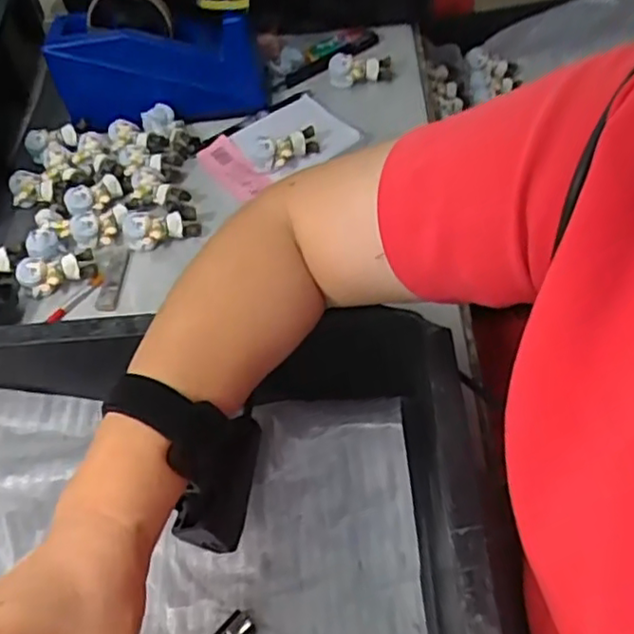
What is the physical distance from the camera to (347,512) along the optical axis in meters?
0.398

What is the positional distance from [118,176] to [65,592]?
1.463 ft

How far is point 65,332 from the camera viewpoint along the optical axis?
1.404 ft

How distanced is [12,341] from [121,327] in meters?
0.074

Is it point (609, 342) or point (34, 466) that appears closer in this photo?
point (609, 342)

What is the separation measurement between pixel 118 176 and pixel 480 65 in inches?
16.57

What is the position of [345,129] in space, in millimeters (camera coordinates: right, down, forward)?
(26, -171, 607)

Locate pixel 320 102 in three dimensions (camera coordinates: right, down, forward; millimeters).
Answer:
(3, -207, 644)

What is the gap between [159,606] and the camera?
0.402 m

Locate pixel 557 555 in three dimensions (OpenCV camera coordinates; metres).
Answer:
(0.098, 0.098, 0.272)

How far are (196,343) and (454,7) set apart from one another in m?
0.628

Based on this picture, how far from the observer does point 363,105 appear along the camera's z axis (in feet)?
2.070

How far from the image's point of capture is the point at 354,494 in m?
0.398

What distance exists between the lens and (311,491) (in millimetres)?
400

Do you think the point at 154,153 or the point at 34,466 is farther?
the point at 154,153

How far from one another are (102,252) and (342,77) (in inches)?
11.13

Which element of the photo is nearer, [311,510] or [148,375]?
[148,375]

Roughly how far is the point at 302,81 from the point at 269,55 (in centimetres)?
5.1

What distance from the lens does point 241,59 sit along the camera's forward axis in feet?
2.149

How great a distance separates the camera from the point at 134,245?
57.8 centimetres

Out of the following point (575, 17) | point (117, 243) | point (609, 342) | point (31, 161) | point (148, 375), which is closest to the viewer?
point (609, 342)

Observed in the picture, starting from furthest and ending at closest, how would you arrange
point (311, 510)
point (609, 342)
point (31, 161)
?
point (31, 161) → point (311, 510) → point (609, 342)

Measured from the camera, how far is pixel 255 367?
0.351 metres
